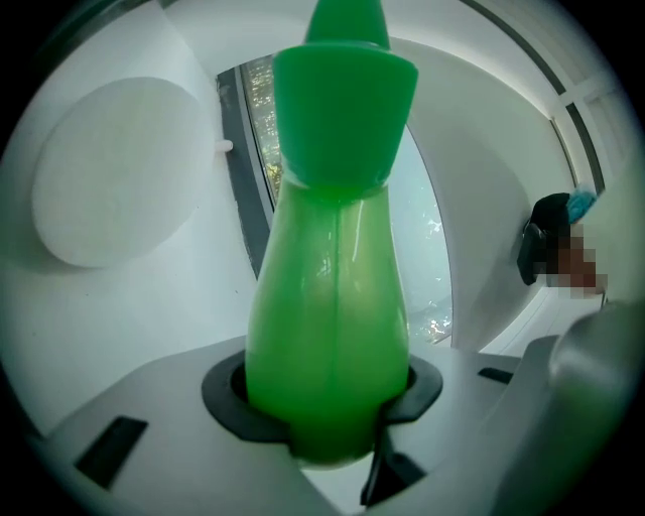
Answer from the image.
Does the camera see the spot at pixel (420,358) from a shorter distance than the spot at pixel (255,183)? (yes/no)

yes

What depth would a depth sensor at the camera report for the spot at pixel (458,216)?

It's about 182 millimetres away.

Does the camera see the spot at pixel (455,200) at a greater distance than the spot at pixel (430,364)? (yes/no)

yes

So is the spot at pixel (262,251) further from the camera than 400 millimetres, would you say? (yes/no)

no

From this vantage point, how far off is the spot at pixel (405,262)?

The depth is 393 millimetres.

